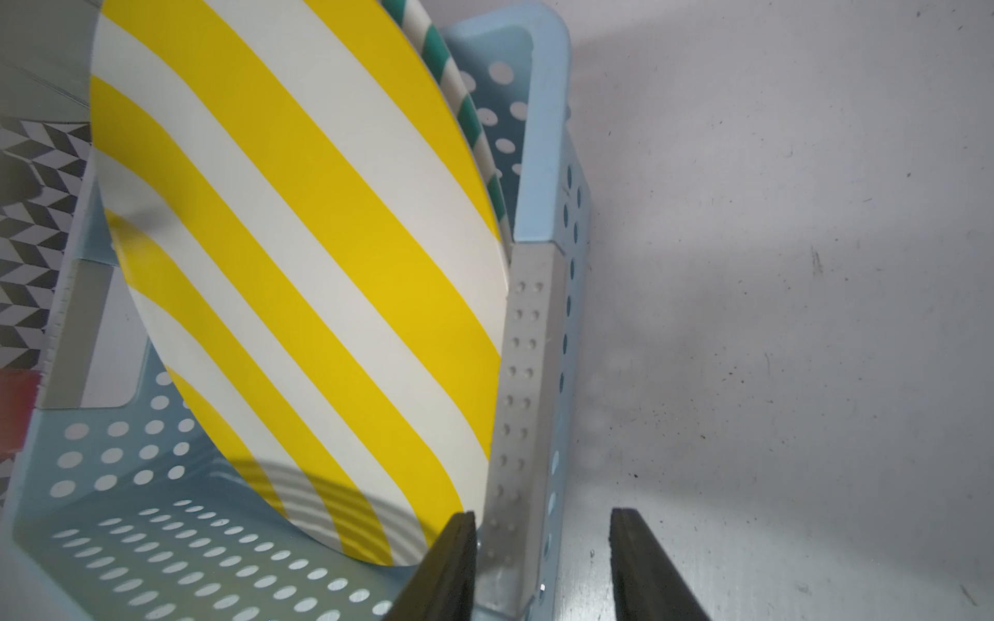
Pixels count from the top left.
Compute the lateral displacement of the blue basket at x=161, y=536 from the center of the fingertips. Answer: 196 millimetres to the left
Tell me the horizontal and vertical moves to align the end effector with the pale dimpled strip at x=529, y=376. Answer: 5 millimetres to the right, 38 millimetres up
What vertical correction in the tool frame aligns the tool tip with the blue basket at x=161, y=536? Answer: 102 millimetres down
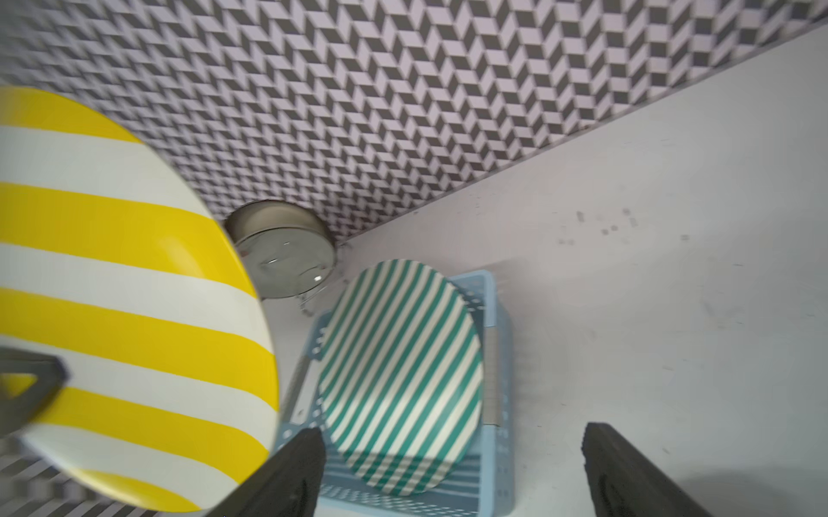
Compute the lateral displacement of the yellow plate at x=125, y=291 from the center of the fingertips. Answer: 168 millimetres to the left
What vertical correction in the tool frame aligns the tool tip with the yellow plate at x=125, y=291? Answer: 3 millimetres up
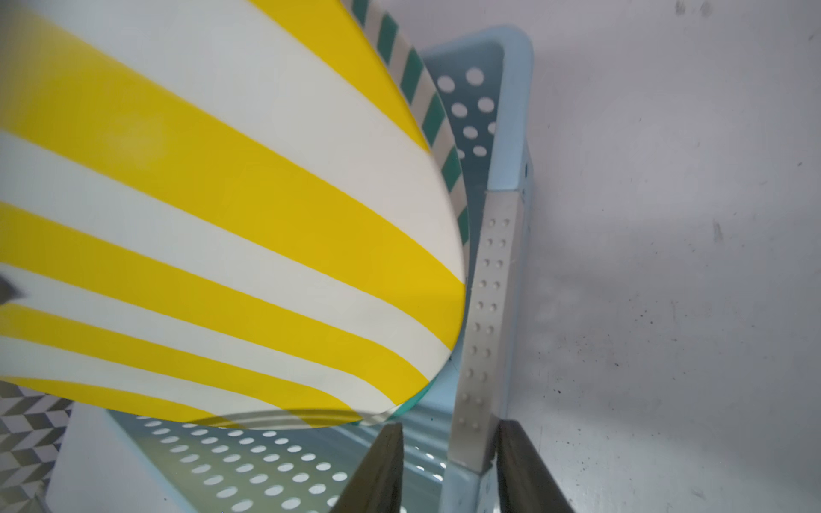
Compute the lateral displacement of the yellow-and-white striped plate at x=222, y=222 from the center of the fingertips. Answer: 61 millimetres to the left
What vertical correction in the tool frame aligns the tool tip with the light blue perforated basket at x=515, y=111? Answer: 87 millimetres up
